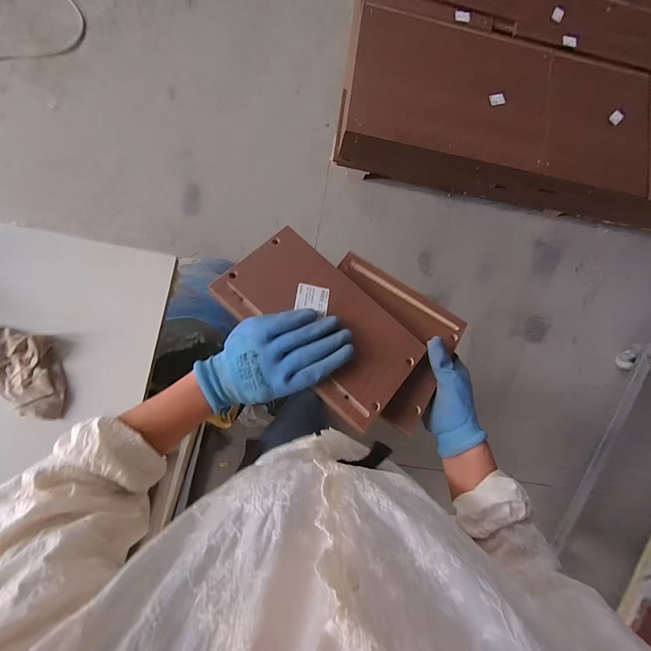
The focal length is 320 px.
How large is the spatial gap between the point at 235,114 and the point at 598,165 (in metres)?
1.760

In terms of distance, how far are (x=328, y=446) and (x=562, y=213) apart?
177.7cm

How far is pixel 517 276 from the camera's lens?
5.319ft

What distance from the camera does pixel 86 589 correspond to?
0.210 meters

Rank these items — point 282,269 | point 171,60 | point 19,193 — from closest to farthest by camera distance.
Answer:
point 282,269, point 19,193, point 171,60

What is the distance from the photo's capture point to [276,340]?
0.349 metres

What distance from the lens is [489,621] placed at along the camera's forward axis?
201 mm

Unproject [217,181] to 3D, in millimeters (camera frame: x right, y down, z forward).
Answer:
(-485, -650, 1454)

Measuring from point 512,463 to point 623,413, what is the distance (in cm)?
50.1

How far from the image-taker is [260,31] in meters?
1.659

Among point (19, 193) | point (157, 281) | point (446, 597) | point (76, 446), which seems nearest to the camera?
point (446, 597)

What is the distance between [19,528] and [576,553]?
6.155 ft

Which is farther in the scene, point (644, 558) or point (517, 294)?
point (517, 294)

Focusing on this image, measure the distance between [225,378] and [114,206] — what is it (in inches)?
56.76

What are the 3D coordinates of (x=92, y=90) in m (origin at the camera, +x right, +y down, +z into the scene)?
(-1.061, -1.069, 1.474)

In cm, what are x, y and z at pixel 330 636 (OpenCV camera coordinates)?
(0.3, 16.3, 17.0)

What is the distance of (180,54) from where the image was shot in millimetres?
1542

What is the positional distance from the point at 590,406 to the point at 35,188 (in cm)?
258.0

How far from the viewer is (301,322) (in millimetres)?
368

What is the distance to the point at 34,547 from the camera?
22.8 centimetres

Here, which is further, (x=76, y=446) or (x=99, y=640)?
(x=76, y=446)

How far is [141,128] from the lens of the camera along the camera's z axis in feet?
4.811

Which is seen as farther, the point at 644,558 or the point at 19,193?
the point at 19,193
